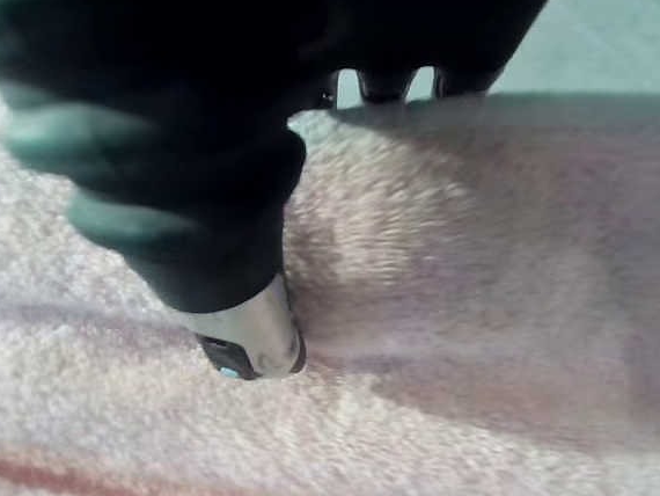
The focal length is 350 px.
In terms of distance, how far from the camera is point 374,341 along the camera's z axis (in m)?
0.110

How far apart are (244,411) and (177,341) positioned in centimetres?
3.2

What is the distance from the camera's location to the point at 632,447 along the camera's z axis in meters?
0.123

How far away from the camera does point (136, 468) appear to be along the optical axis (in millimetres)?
113

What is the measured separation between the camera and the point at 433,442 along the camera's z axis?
112 mm

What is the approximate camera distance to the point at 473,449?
0.112 meters

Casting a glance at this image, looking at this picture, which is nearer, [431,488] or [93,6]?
[93,6]

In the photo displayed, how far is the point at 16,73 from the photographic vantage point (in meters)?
0.043

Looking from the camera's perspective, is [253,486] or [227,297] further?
[253,486]

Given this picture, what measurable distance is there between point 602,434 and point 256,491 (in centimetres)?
12.0

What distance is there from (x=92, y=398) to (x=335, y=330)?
0.083 m

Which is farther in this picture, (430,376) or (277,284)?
(430,376)

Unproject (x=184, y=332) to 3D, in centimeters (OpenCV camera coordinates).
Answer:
(-4.8, 2.7, 11.1)

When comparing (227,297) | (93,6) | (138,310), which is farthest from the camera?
(138,310)

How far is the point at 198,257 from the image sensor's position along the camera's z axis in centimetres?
5.5

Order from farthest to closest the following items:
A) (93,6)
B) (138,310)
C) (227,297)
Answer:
(138,310)
(227,297)
(93,6)

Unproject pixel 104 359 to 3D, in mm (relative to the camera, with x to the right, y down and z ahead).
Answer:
(-73, 36, 110)

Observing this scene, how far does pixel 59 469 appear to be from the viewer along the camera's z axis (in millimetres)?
112

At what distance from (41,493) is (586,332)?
0.687 feet

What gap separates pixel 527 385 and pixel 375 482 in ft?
0.193

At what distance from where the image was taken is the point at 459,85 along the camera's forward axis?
0.324 ft

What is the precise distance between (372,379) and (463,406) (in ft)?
0.101

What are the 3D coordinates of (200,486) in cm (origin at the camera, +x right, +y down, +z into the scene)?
(-4.5, 8.2, 11.5)
